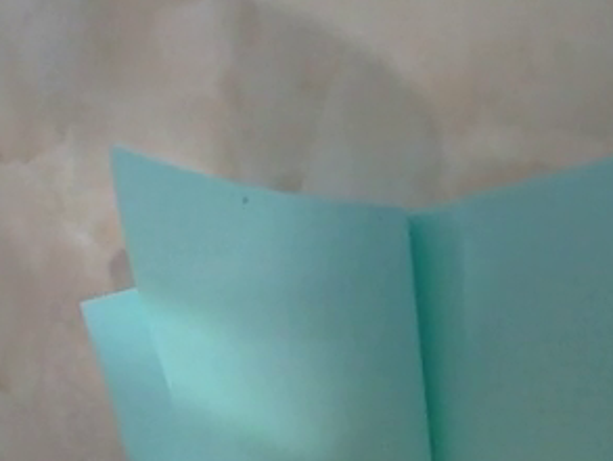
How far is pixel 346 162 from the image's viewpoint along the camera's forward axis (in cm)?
8.9

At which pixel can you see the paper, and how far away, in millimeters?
(611,401), 69 millimeters

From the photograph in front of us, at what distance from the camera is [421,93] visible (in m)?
0.08

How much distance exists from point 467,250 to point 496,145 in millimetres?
10

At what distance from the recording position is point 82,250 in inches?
5.12

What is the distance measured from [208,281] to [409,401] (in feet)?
0.11

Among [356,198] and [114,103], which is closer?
[356,198]

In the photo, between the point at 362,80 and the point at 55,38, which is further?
the point at 55,38

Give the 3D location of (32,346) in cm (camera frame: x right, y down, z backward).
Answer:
(-4.8, 2.1, -14.6)

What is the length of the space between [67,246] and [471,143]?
0.08 m

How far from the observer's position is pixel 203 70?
10.4 cm

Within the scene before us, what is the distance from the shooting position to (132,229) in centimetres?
11.7

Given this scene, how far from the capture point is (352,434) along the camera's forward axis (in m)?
0.09

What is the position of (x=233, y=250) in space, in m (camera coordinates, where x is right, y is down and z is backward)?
(-0.009, 0.003, -0.102)

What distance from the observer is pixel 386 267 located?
0.281 feet

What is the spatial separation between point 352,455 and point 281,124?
0.04 m

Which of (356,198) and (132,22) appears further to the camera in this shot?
(132,22)

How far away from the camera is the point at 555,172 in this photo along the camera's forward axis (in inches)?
2.82
